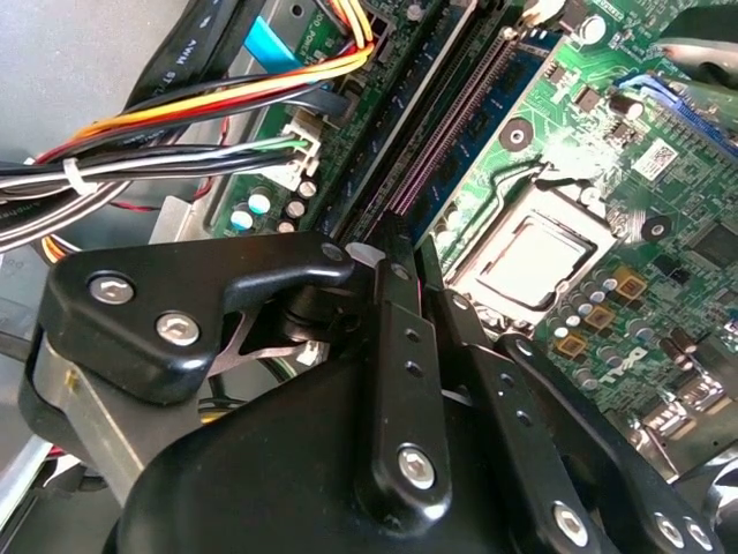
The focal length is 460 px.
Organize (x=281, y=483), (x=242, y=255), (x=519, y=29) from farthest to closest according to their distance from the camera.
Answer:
1. (x=519, y=29)
2. (x=242, y=255)
3. (x=281, y=483)

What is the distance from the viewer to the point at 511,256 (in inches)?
7.21

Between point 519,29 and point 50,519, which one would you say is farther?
point 50,519

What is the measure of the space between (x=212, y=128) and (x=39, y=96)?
6.4 centimetres

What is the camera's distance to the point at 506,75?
0.14 meters

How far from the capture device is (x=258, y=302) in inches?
3.90

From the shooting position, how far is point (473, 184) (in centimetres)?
17.1

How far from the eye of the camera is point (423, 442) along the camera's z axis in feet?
0.23

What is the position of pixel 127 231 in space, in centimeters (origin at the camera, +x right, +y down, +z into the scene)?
(-10.1, -1.8, 19.1)

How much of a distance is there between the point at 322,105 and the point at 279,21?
50 millimetres

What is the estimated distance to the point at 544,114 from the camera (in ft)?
0.52

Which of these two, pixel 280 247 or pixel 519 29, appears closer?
pixel 280 247

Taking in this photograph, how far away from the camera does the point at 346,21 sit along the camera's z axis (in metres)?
0.11

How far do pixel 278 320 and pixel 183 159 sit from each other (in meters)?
0.05

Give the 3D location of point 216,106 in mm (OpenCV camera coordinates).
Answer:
(-35, -39, 106)

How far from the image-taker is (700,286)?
7.87 inches

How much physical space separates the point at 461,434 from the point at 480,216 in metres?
0.11

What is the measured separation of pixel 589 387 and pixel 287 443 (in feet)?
0.67

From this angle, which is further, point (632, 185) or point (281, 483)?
point (632, 185)

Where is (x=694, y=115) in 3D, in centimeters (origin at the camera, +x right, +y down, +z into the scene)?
(10.8, -5.2, 14.9)

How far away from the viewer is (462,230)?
0.593ft

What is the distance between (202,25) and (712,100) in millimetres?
133

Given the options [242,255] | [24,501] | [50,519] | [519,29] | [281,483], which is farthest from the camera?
[50,519]
